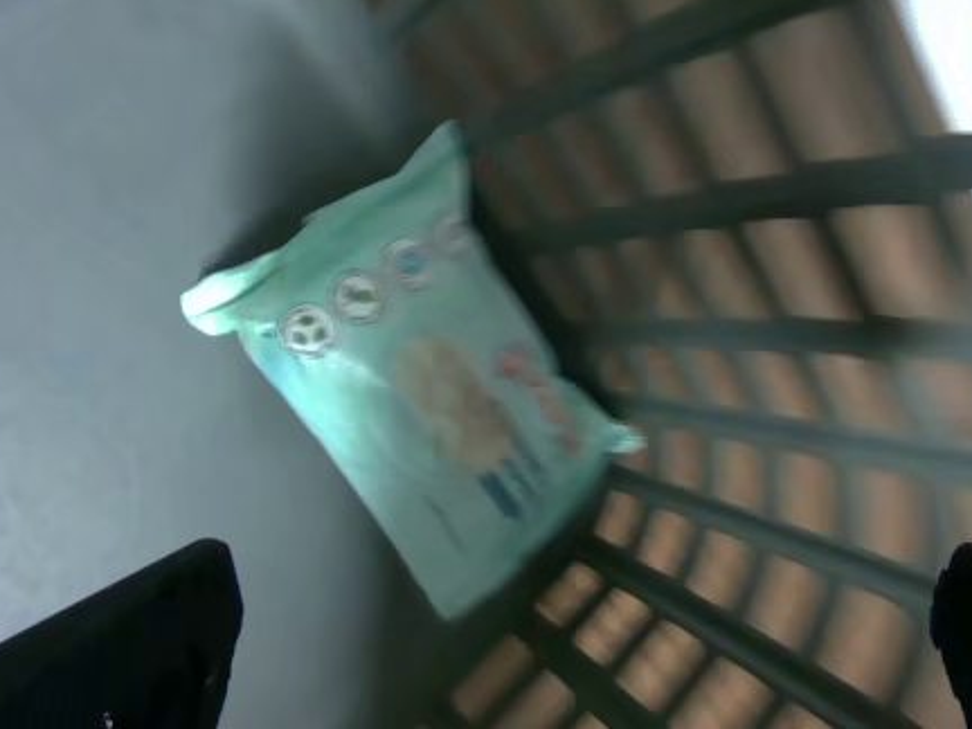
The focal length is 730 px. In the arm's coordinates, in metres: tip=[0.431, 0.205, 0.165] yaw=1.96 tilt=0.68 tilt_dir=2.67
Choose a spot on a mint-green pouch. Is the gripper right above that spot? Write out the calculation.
Mint-green pouch: pixel (374, 313)
Spot straight below the gripper: (346, 435)
Offset right in the image ≈ 0.007 m
Offset up in the image ≈ 0.033 m
Image right, in the arm's axes = (cos(yaw), sin(yaw)) = (cos(1.96), sin(1.96)) = (-0.379, 0.925)
Image up, in the arm's axes = (-sin(yaw), cos(yaw)) = (-0.925, -0.379)
Move = offset right × image right + offset up × image up = 0.007 × (-0.379, 0.925) + 0.033 × (-0.925, -0.379) = (-0.033, -0.006) m
Target = tip + move = (0.431, 0.205) + (-0.033, -0.006) = (0.398, 0.199) m
Distance to move = √((-0.033)² + (-0.006)²) = 0.034 m
Lined up (within 0.02 m)? 0.034 ≥ 0.02, so no
